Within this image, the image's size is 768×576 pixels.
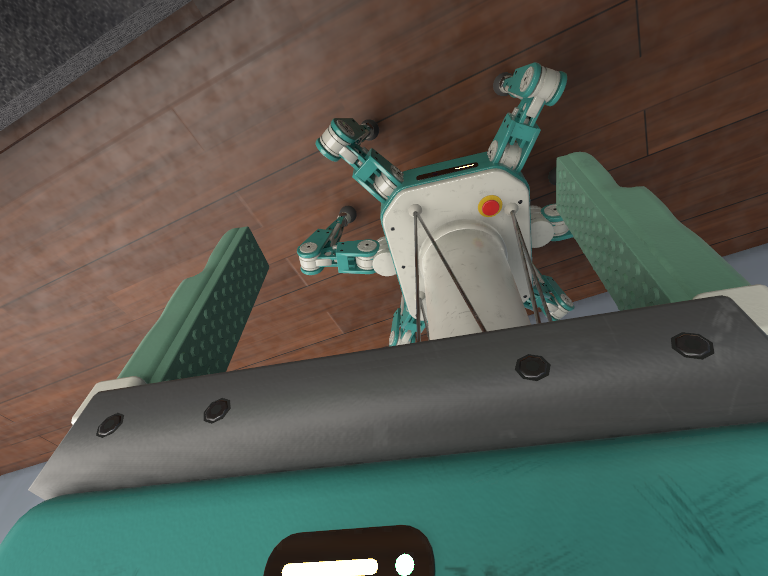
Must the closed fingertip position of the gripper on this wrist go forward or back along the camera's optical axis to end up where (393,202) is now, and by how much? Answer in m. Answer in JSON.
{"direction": "forward", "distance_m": 0.653}

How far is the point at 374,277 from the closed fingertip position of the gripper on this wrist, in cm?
112.7

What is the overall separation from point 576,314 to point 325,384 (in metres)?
1.37

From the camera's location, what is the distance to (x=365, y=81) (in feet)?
3.02

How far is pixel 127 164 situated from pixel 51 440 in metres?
1.64

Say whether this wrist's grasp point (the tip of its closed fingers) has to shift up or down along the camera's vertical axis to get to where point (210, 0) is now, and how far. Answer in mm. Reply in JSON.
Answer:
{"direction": "up", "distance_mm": 518}

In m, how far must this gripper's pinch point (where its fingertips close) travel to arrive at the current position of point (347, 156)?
0.67

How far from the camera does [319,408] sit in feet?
0.20

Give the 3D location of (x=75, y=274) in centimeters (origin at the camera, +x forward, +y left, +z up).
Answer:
(129.0, 97.4, 4.3)

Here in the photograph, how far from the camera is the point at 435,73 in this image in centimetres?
90.8

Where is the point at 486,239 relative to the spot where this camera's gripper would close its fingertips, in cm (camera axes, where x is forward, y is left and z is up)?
(63.3, -19.1, 6.7)

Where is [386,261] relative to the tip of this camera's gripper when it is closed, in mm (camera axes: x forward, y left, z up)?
(767, 0, 33)

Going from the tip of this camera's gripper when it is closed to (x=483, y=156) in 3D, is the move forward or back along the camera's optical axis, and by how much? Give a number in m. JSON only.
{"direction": "forward", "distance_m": 0.656}

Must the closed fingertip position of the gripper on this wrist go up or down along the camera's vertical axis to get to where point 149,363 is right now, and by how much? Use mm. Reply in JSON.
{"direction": "down", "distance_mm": 45}

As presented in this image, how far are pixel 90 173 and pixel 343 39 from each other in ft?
2.46

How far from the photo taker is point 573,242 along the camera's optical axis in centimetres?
118.2

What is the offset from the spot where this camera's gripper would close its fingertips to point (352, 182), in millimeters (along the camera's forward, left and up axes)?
(926, 88, 252)

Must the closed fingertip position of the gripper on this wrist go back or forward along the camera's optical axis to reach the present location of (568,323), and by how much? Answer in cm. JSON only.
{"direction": "back", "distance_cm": 8.7}

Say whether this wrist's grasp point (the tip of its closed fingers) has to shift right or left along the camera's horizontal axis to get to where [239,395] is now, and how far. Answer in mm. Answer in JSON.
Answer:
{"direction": "left", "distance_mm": 30}

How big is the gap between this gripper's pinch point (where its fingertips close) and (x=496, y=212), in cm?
69.6
